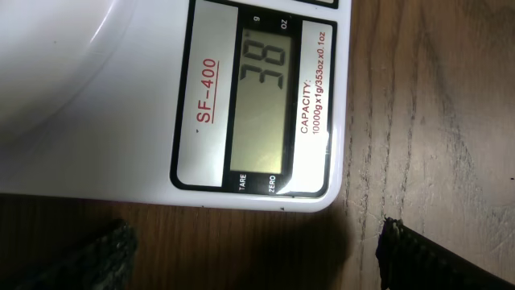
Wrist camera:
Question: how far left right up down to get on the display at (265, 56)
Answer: 0.3cm right, 5.9cm up

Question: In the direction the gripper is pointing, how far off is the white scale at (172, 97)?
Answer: 1.7cm

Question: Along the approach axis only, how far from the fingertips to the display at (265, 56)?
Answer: 3.1cm

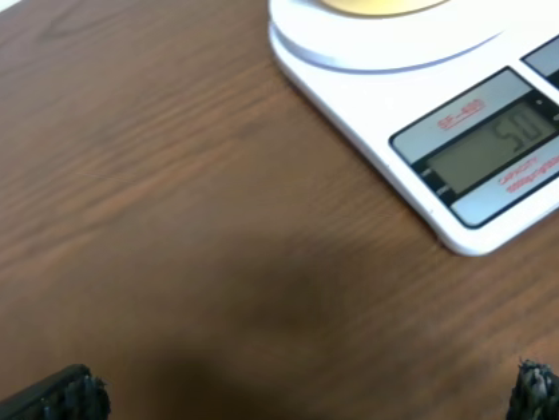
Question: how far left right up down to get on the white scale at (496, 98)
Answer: 8.1cm right, 4.5cm up

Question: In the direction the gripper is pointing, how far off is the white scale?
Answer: 12.6cm

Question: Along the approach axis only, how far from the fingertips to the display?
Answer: 11.0cm

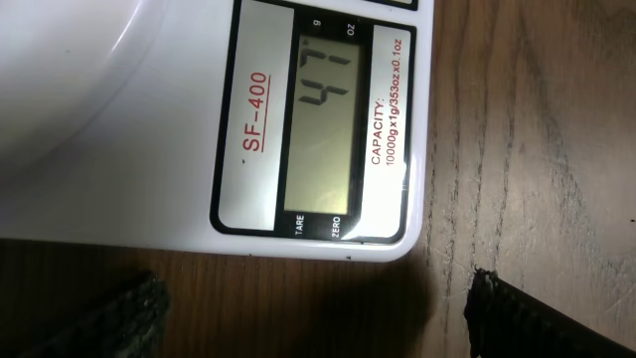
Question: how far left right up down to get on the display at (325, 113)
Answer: 0.2cm right, 4.7cm up

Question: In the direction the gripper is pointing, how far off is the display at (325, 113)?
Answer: 2.4cm

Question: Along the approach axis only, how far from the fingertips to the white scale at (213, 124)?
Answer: 1.6cm

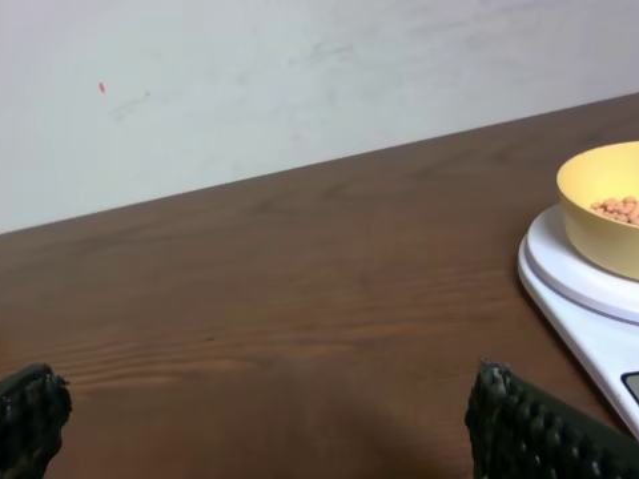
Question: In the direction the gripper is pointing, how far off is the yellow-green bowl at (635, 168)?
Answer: 22.5cm

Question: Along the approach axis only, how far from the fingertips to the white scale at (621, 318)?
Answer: 13.7cm

